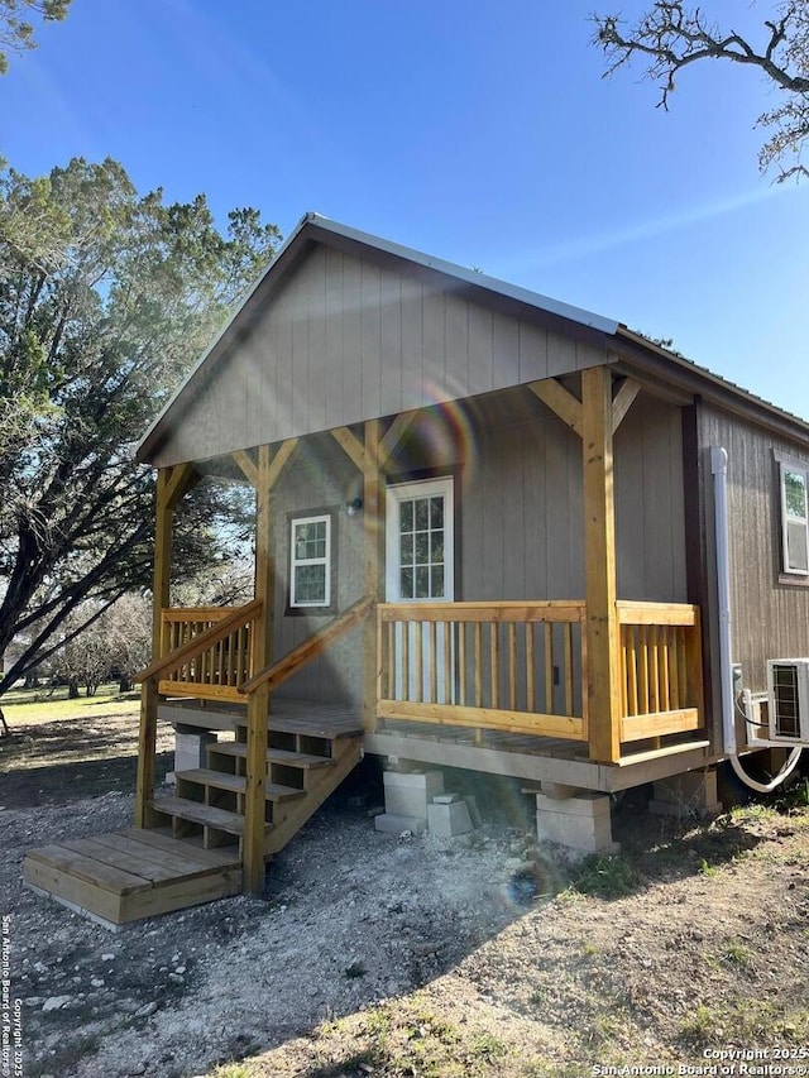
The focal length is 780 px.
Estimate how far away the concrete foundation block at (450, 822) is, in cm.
566.4
